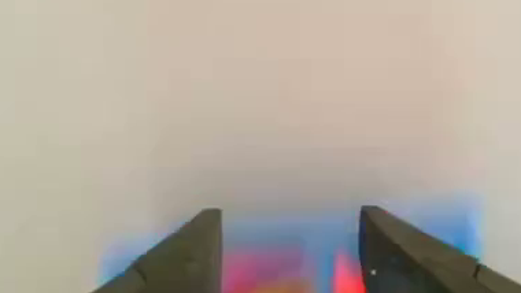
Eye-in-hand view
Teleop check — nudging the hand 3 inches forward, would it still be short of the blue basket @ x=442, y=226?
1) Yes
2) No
1) Yes
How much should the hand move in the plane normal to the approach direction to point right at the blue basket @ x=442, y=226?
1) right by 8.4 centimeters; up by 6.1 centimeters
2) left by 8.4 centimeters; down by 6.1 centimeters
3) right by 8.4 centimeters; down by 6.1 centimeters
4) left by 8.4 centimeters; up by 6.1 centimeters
3) right by 8.4 centimeters; down by 6.1 centimeters
